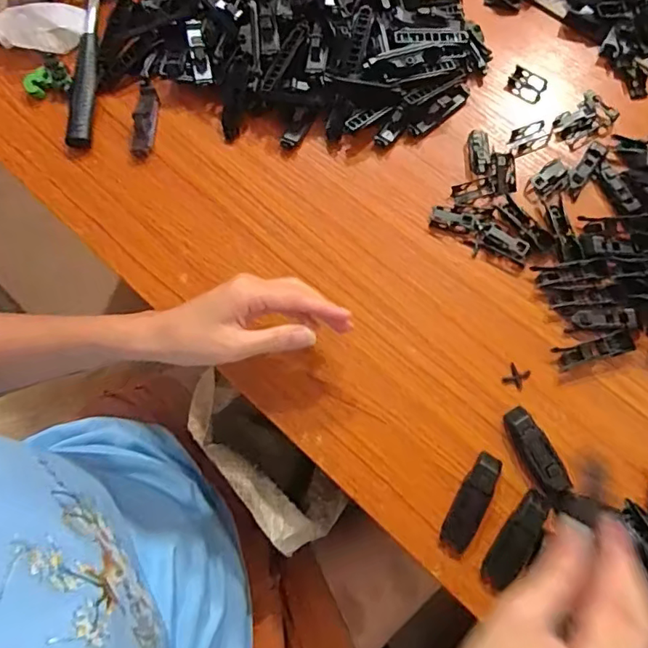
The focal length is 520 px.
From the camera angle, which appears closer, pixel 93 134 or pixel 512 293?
pixel 512 293

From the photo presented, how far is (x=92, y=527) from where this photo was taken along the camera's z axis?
38.9 cm

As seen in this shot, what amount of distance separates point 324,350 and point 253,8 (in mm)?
337

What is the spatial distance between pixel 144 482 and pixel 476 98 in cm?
47.1

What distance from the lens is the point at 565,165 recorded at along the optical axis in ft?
1.473

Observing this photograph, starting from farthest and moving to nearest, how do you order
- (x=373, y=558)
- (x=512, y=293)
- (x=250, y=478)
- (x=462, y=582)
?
1. (x=373, y=558)
2. (x=250, y=478)
3. (x=512, y=293)
4. (x=462, y=582)

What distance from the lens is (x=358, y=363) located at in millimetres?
446

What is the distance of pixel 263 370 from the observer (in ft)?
1.482

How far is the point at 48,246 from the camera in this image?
1253 millimetres

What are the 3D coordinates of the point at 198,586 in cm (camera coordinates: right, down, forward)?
(-9.1, 19.9, 48.2)

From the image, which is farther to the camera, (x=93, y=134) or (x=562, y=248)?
(x=93, y=134)

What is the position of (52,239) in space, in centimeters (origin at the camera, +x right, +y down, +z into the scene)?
(-59.7, -20.8, 126.7)

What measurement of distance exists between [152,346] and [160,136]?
0.241m

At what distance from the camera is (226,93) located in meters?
0.510

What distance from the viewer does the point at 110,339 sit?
392mm

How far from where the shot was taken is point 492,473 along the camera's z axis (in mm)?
403

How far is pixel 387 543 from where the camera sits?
1.819 feet

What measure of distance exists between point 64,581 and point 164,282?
9.13 inches

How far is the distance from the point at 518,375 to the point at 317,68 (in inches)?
13.24

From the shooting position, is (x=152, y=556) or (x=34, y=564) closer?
(x=34, y=564)

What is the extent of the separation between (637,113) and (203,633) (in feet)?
1.967

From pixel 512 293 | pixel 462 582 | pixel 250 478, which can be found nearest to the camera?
pixel 462 582

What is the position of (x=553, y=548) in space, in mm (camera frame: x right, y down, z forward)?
(127, 118, 294)
